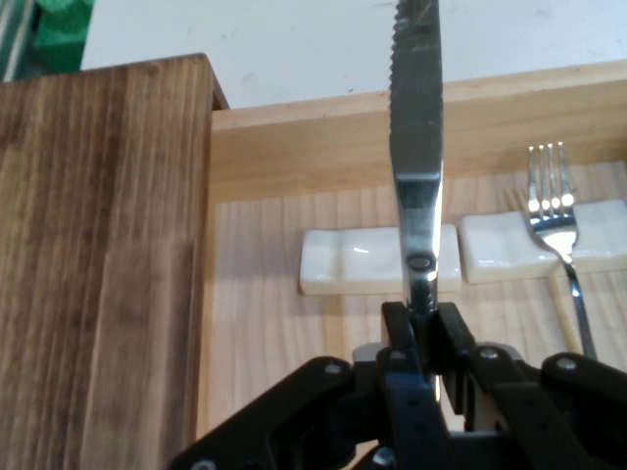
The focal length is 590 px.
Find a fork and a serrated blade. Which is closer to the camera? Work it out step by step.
Fork: pixel (552, 217), depth ≈ 37.7 cm
Serrated blade: pixel (416, 54), depth ≈ 13.4 cm
Depths: 13.4 < 37.7
Closer: serrated blade
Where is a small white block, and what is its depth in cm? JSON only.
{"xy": [343, 261], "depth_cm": 39.3}
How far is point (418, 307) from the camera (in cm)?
17.2
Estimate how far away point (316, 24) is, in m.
0.56
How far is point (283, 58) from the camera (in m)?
0.55
